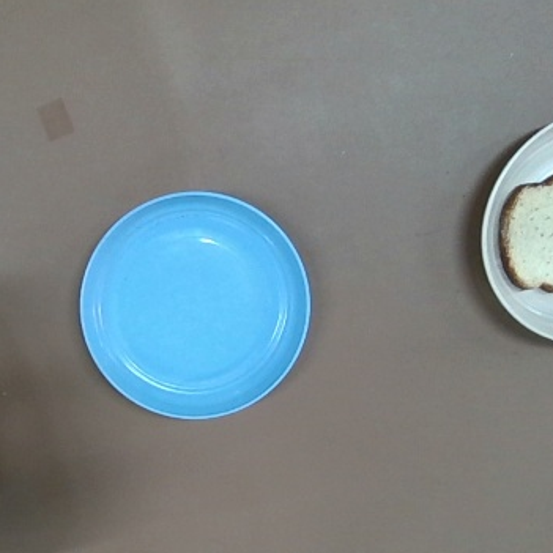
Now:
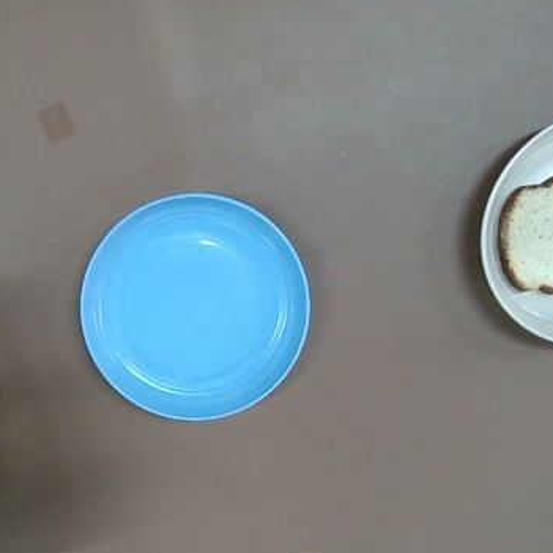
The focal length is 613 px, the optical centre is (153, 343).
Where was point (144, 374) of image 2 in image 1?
[143, 372]
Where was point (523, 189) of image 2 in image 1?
[524, 187]
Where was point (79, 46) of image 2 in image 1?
[79, 43]
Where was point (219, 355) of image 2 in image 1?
[219, 353]
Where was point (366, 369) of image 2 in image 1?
[366, 367]
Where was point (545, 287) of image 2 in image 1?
[546, 285]
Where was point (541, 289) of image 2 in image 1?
[541, 287]
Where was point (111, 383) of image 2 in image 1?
[110, 382]
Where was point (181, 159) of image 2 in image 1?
[181, 157]
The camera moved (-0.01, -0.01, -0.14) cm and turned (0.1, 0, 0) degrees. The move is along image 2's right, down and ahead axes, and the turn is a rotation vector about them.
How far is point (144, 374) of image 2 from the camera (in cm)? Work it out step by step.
Match in image 1: (143, 372)
Lens distortion: small
With the camera's turn undone = (143, 372) rotated by (-0.1, 0, 0) degrees = (143, 373)
Shift in x = 143 - 144 = -1 px, too small to triangulate
Depth ~ 55.7 cm
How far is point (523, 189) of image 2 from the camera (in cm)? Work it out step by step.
Match in image 1: (524, 187)
Lens distortion: small
With the camera's turn undone = (524, 187) rotated by (-0.1, 0, 0) degrees = (524, 188)
Shift in x = 524 - 523 = 1 px, too small to triangulate
Depth ~ 51.1 cm
